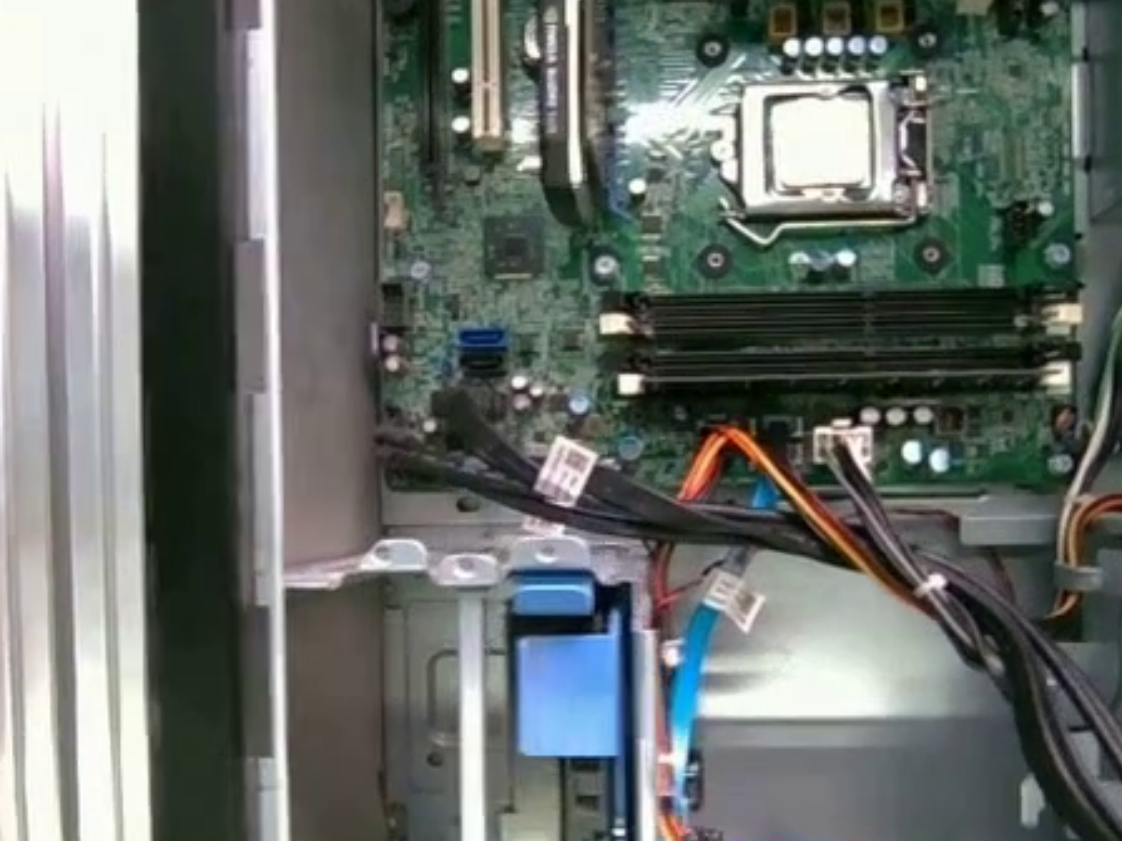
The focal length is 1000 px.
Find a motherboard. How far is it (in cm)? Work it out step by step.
Position in the image: (731, 161)
Edge pixels: (382, 190), (1073, 190)
Size in pixels = 1073 - 382 = 691 px
True size ≈ 24.2 cm
Depth = focal length × true size / size in pixels = 1000 × 24.2 / 691 = 35.0 cm
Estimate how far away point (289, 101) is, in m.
0.27
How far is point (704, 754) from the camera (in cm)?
36.9
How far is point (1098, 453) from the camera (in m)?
0.33
